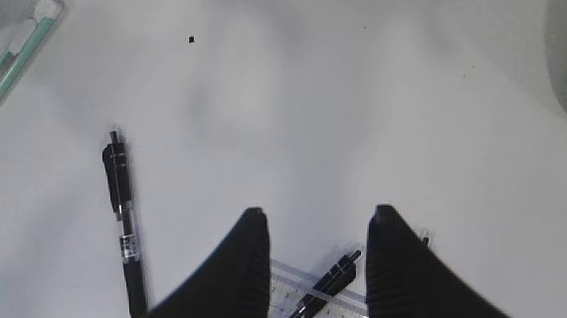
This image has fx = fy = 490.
How much does the wrist need to advance for the fingertips to be even with the ruler at x=318, y=308? (in millimeters) Digits only.
=> 150
How far should you strafe to line up with the ruler at x=318, y=308? (in millimeters)
=> 4 to the right
Looking at the wrist camera feed, what's the up/down separation between the ruler at x=318, y=308 and the gripper's pointing line? (in millimeters)
=> 183 down
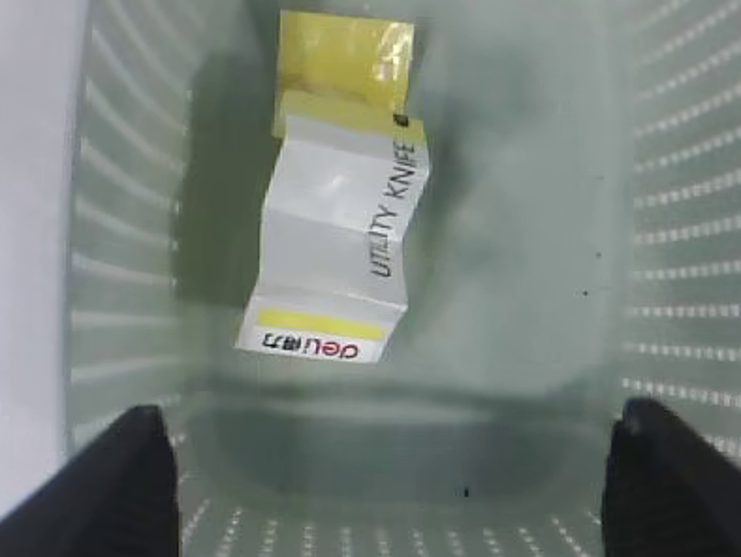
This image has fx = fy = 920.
How much does the wrist need to advance for the fingertips to be even with the waste paper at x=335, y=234? (in millimeters) Digits only.
=> 109
How far should you strafe to line up with the waste paper? (in millimeters)
=> 11 to the left
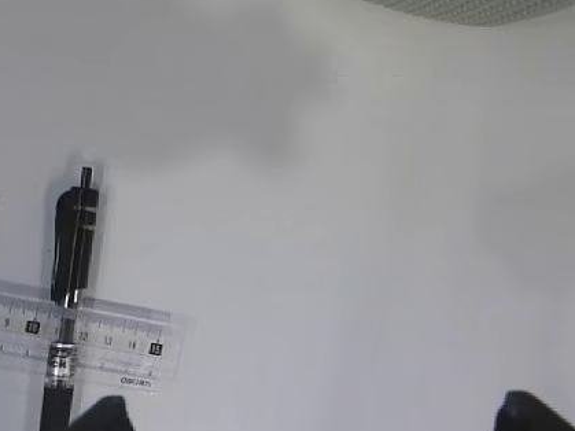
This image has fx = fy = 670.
How much does the wrist need to advance for the fingertips to be even with the ruler at x=29, y=331? (in millimeters) Digits only.
=> 149
How far should you strafe to line up with the ruler at x=29, y=331? (in millimeters)
=> 115 to the left
